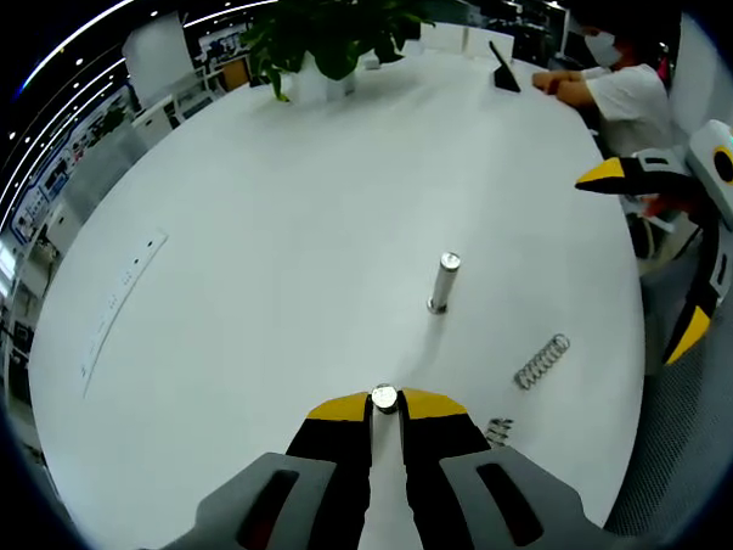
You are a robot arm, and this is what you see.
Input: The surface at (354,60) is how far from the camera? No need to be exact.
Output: Roughly 33 centimeters.
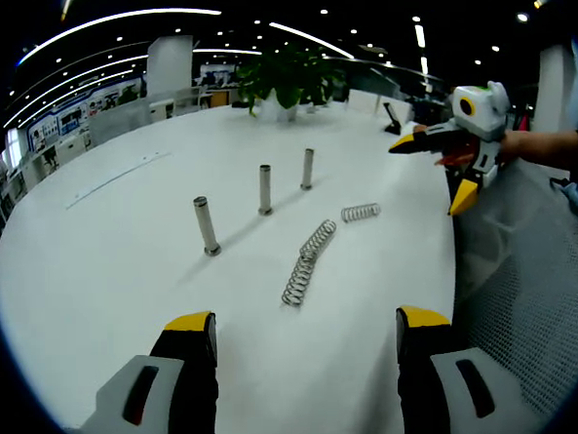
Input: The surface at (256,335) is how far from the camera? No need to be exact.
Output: Roughly 13 centimeters.
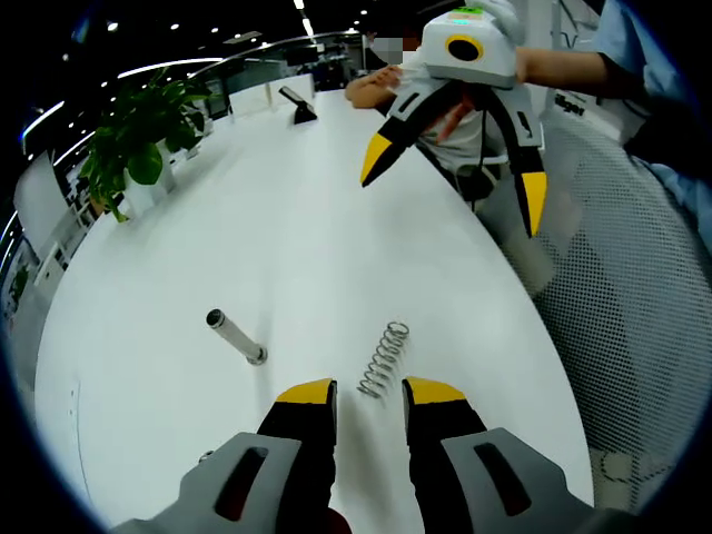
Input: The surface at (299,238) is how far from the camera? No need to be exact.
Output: Roughly 23 centimeters.
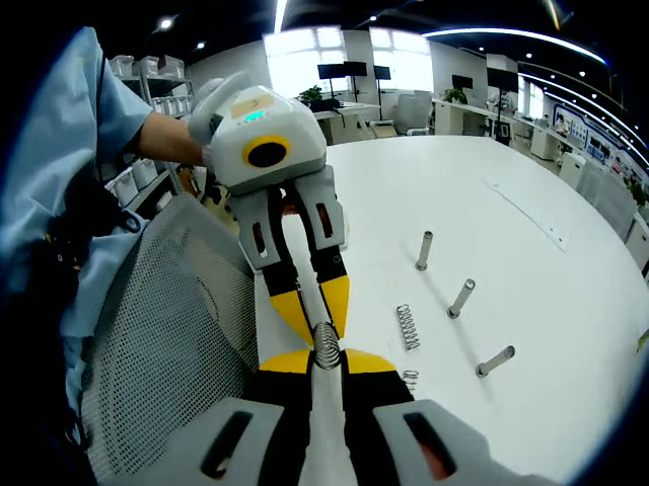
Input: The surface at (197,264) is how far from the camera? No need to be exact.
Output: Roughly 27 centimeters.
